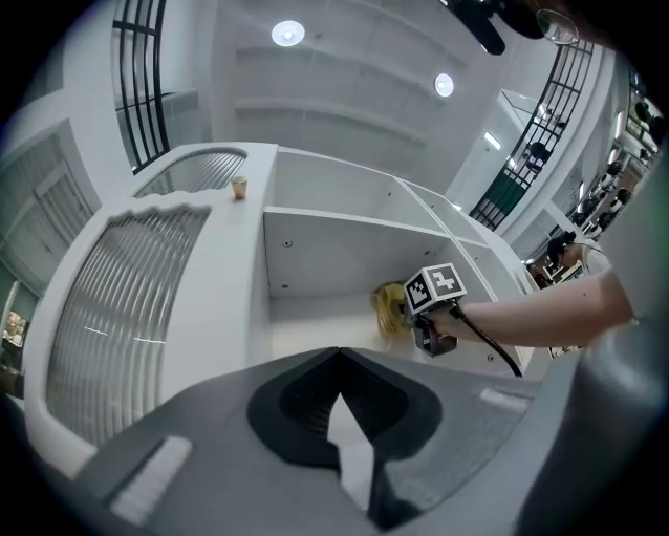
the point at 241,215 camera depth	0.15 meters.
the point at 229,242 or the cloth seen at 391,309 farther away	The cloth seen at 391,309.
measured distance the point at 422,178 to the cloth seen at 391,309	4.02 meters.
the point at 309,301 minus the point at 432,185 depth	-2.89 meters.
